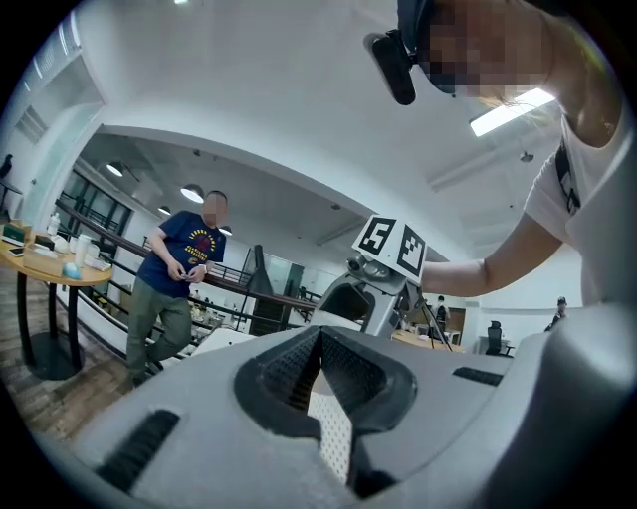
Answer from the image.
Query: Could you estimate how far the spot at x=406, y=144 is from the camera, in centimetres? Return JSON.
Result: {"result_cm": 188.2}
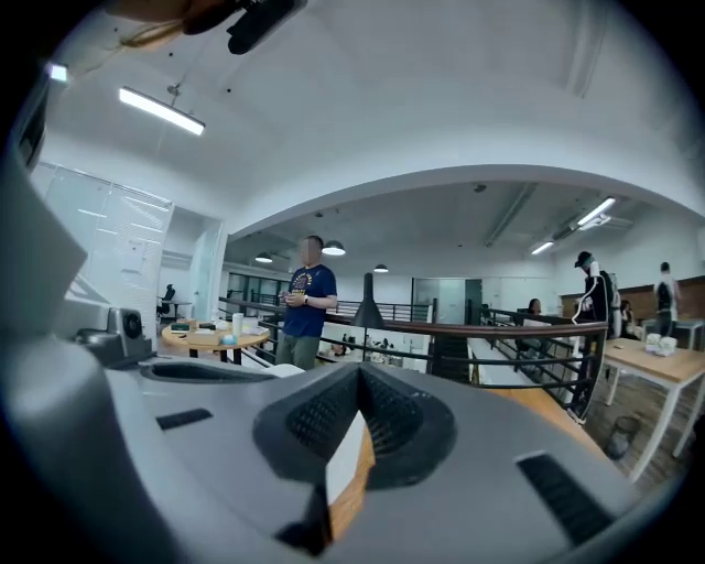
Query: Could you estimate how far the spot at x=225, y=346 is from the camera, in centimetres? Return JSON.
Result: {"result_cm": 91.2}
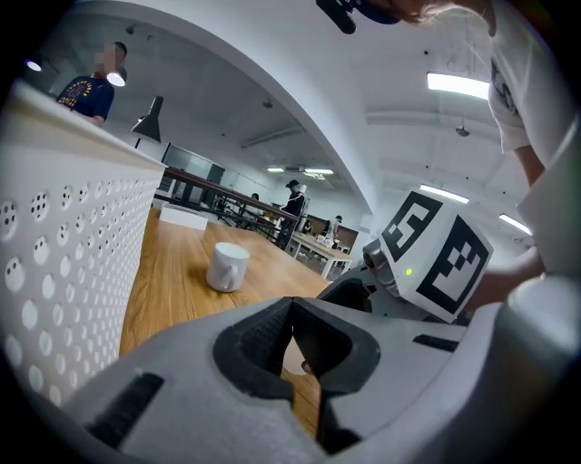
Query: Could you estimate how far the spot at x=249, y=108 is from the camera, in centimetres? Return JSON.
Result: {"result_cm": 299.9}
